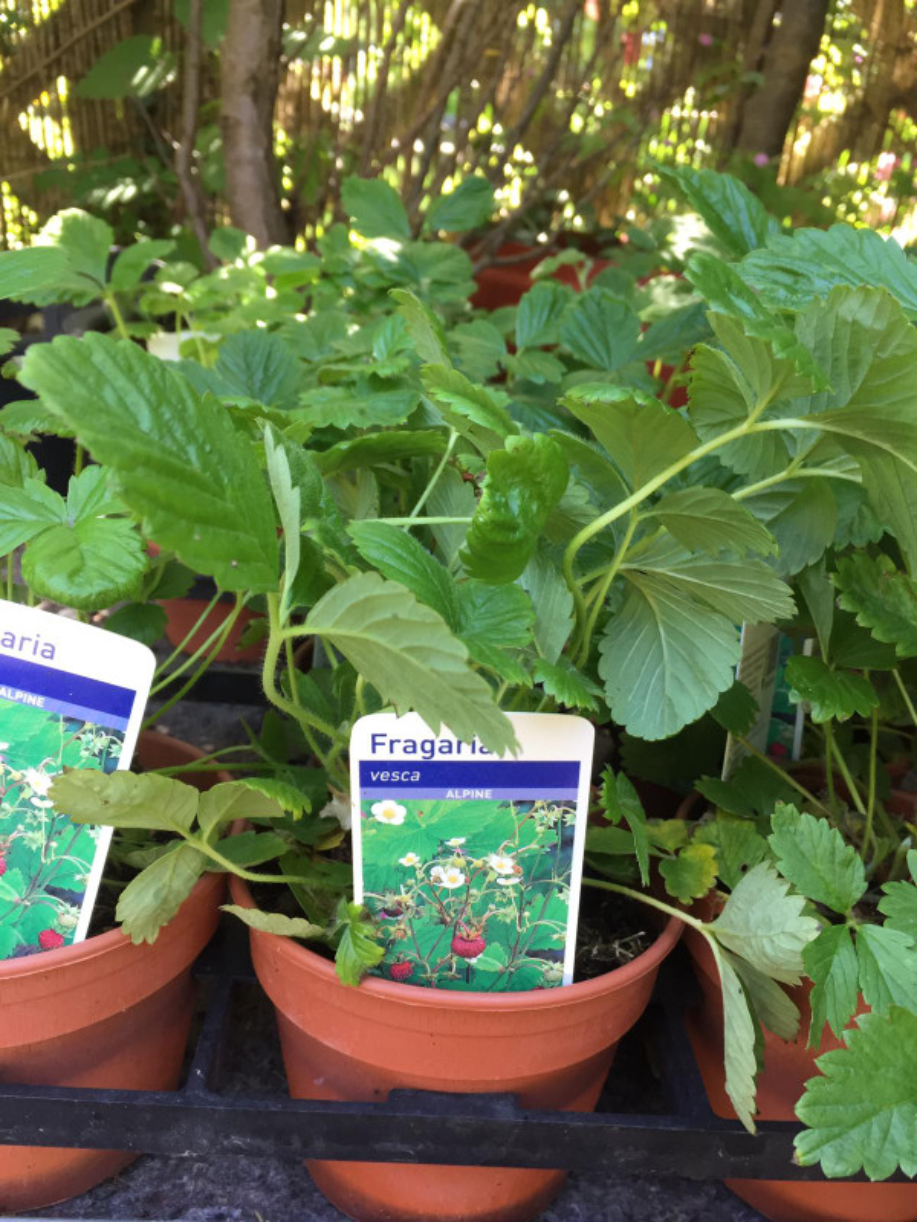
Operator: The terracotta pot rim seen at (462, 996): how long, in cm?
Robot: roughly 9.4 centimeters
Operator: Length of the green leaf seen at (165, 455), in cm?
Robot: roughly 6.3 centimeters
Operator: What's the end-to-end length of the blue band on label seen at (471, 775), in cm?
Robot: roughly 5.1 centimeters
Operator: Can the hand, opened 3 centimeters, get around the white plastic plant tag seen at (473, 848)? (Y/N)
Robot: N
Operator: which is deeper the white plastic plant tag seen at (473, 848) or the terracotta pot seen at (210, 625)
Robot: the terracotta pot
